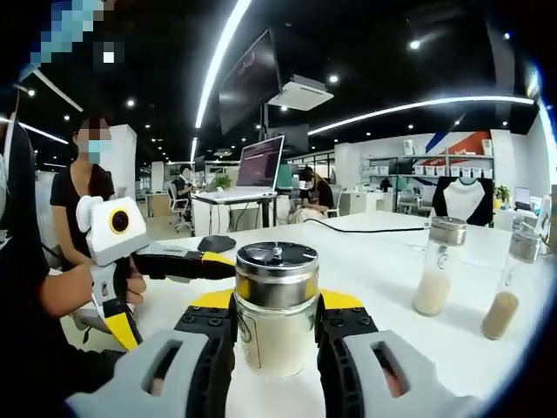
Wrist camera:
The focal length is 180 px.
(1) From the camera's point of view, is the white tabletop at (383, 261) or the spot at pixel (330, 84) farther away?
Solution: The spot at pixel (330, 84).
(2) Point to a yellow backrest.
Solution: I don't see the yellow backrest anywhere in the frame.
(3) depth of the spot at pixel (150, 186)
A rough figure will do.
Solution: 17 feet.
